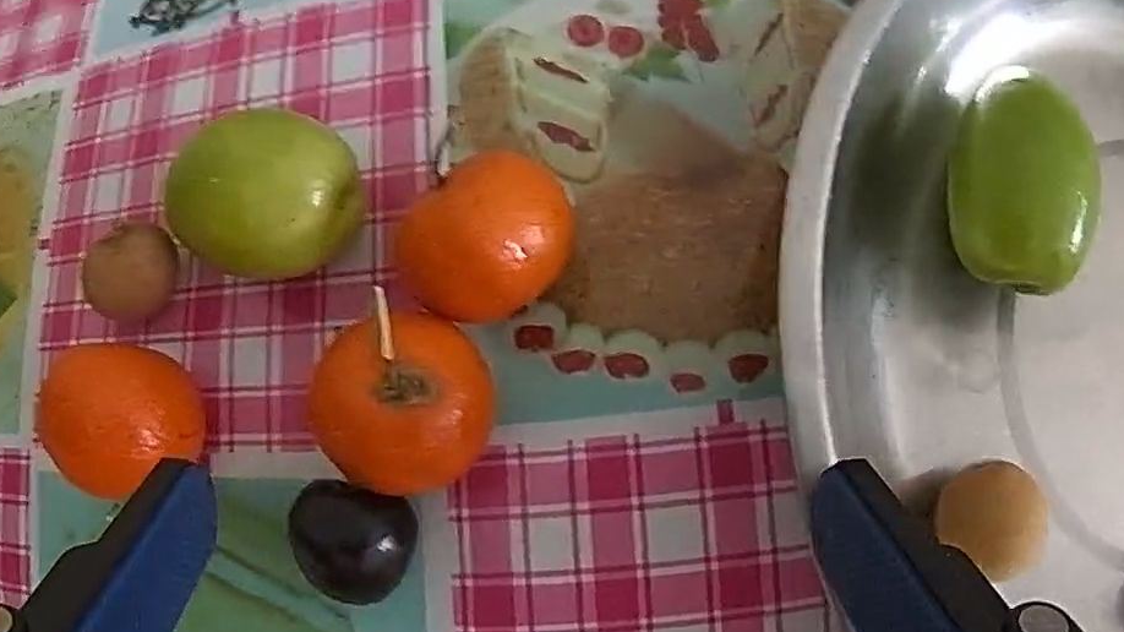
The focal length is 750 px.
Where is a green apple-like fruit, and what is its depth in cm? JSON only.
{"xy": [263, 191], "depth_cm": 15.1}
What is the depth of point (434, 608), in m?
0.15
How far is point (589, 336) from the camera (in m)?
0.16
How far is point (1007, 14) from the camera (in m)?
0.16
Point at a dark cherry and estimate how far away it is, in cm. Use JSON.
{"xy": [352, 539], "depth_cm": 13.9}
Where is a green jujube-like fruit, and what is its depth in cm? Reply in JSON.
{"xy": [1025, 180], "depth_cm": 12.5}
